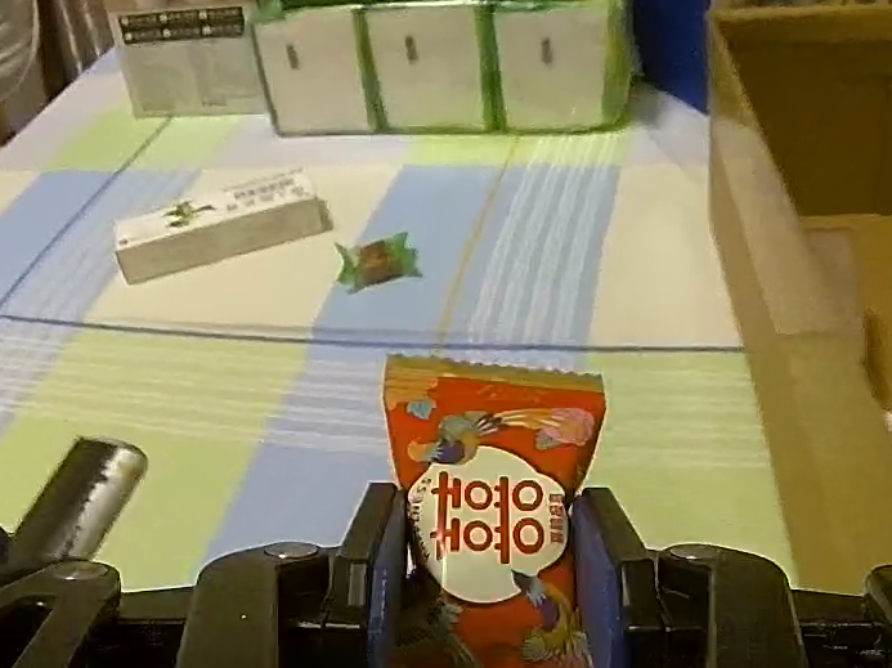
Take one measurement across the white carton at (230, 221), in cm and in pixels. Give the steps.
Physical size ≈ 12.8 cm
Opposite edges: (114, 254), (318, 198)
Size in the image = √((318 − 114)² + (254 − 198)²) = 212 px
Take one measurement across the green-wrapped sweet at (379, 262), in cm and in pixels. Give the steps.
Physical size ≈ 4.6 cm
Opposite edges: (339, 271), (417, 254)
Size in the image = √((417 − 339)² + (271 − 254)²) = 80 px
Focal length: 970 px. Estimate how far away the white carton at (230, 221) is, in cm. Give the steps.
Distance from the camera = focal length × physical size / size in the image = 970 × 12.8 / 212 = 58.6 cm
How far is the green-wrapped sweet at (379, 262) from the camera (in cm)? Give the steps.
Distance from the camera = focal length × physical size / size in the image = 970 × 4.6 / 80 = 55.8 cm
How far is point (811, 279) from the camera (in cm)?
29.2
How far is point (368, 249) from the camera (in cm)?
54.3
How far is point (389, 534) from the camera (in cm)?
12.2
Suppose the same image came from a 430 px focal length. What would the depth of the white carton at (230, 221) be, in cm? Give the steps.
Distance from the camera = focal length × physical size / size in the image = 430 × 12.8 / 212 = 26.0 cm
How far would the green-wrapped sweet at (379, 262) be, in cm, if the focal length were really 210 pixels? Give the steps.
Distance from the camera = focal length × physical size / size in the image = 210 × 4.6 / 80 = 12.1 cm
